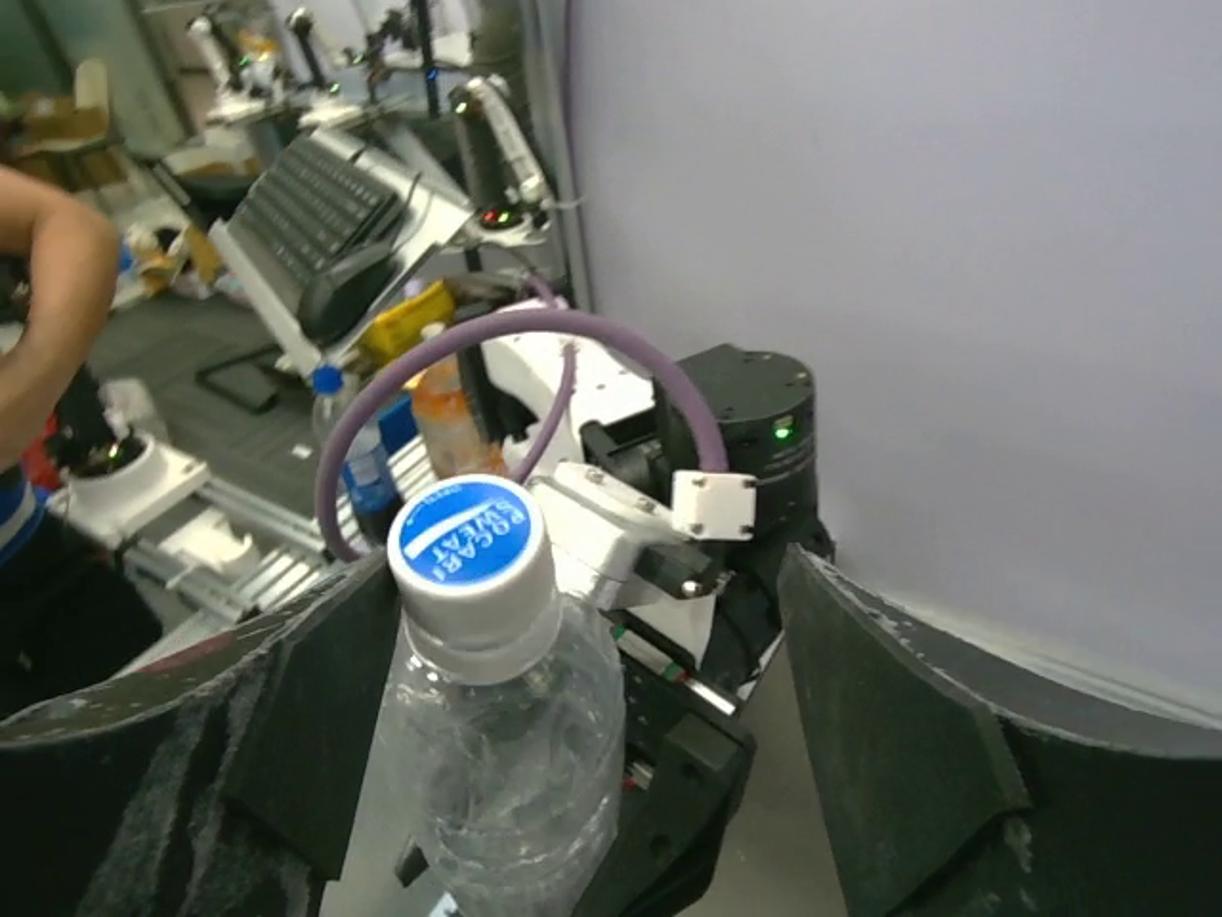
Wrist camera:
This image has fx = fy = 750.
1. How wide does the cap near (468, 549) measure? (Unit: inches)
1.0 inches
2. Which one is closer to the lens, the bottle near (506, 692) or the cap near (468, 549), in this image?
The cap
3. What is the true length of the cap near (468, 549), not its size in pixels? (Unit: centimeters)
4.0 centimeters
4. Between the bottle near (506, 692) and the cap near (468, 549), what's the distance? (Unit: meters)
0.043 meters
